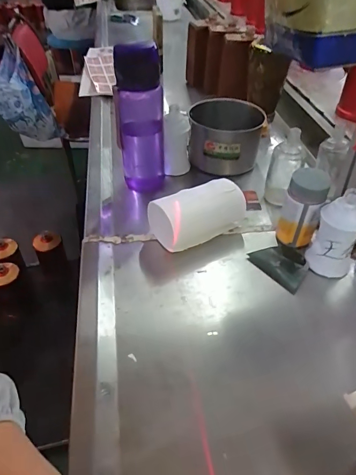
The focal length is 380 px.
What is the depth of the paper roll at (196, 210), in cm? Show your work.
Edge pixels: (149, 231), (244, 196)
True span ~ 15.1 cm
Span in pixels = sqrt((244 - 149)**2 + (231 - 196)**2) = 101 px
Depth = focal length * true span / span in pixels = 380 * 15.1 / 101 = 56.8 cm
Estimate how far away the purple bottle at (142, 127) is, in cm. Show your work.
Edge pixels: (138, 42), (141, 192)
True span ~ 24.2 cm
Span in pixels = sqrt((141 - 138)**2 + (192 - 42)**2) = 150 px
Depth = focal length * true span / span in pixels = 380 * 24.2 / 150 = 61.3 cm
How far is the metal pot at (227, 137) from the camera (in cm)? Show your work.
Edge pixels: (227, 97), (227, 176)
True span ~ 14.6 cm
Span in pixels = 176 - 97 = 79 px
Depth = focal length * true span / span in pixels = 380 * 14.6 / 79 = 70.2 cm
